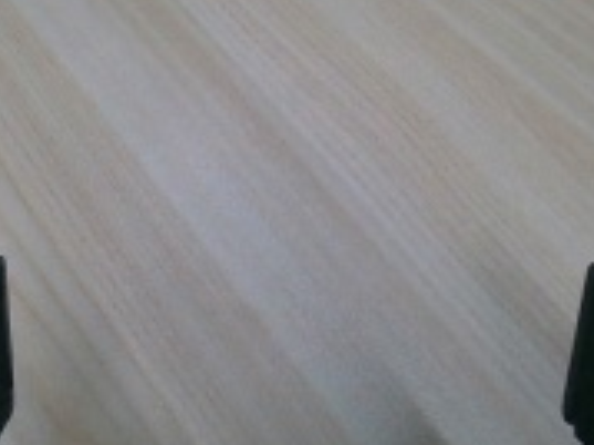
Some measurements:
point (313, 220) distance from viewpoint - 14.3 centimetres.
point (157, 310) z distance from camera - 12.9 centimetres.
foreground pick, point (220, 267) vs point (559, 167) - Point (220, 267).
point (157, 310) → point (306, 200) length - 3.8 centimetres.
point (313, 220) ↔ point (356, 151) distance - 2.0 centimetres.
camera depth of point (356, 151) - 15.3 centimetres.
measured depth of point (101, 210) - 13.8 centimetres.
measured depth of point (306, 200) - 14.6 centimetres.
